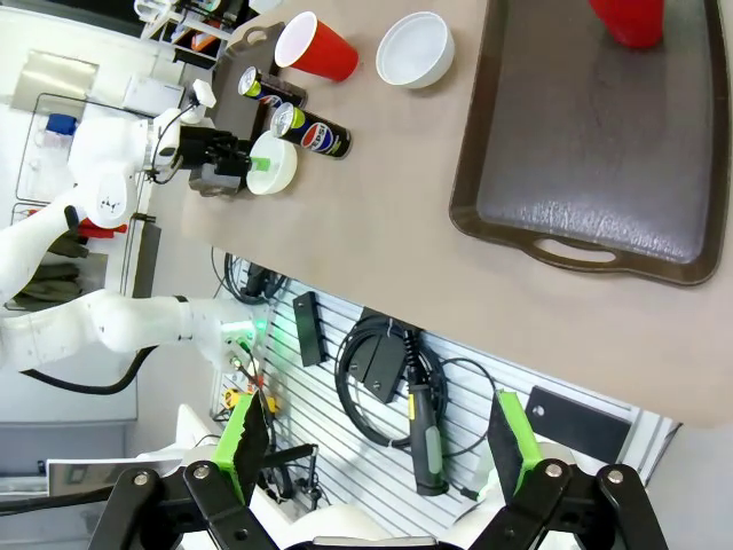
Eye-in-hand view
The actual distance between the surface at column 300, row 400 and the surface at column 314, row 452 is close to 159 mm.
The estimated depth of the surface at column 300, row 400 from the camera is 867 mm.
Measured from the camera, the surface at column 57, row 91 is 2631 mm away.
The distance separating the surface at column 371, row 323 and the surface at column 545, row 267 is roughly 376 mm.
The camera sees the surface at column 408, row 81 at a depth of 480 mm.
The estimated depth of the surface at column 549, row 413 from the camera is 507 mm.
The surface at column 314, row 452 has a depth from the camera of 728 mm.
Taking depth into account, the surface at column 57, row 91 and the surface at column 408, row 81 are 3838 mm apart.
